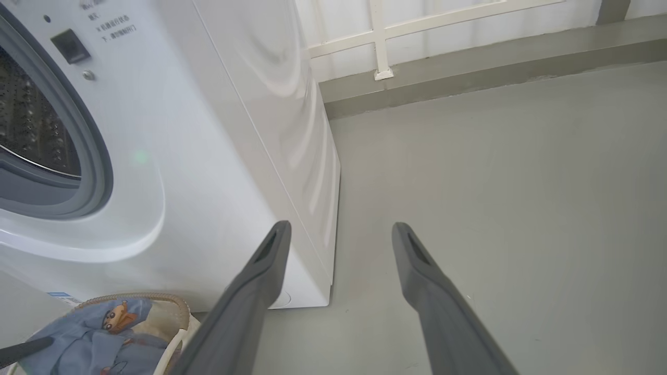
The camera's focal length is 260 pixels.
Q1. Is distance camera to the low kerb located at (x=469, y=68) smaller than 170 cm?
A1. yep

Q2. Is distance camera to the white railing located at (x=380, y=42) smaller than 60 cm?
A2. nope

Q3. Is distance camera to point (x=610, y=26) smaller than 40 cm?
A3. nope

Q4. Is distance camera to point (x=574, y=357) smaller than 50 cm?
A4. yep

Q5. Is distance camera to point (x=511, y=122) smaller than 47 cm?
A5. nope

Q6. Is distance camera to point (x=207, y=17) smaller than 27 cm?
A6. yep

